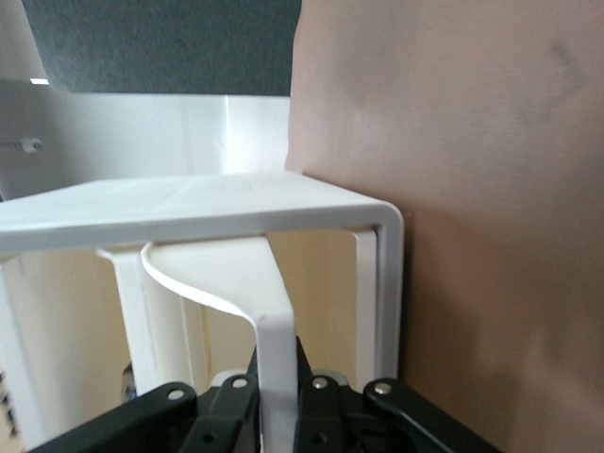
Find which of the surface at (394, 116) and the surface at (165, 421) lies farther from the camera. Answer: surface at (394, 116)
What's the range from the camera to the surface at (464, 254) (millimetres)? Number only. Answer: 170
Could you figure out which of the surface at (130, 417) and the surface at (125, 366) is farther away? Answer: surface at (125, 366)
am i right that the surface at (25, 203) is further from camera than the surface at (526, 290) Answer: Yes
